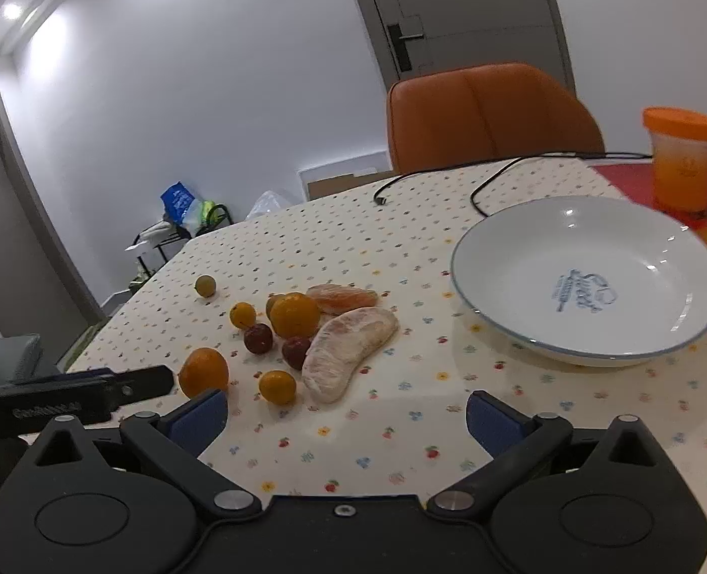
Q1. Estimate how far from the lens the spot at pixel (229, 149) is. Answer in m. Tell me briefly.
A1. About 1.79m.

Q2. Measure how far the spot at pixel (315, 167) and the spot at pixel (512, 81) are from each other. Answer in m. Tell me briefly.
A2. Somewhere around 1.25m.

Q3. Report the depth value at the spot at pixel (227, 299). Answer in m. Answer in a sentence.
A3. It's 0.40m away.

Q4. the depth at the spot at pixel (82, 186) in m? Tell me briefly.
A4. About 2.01m.

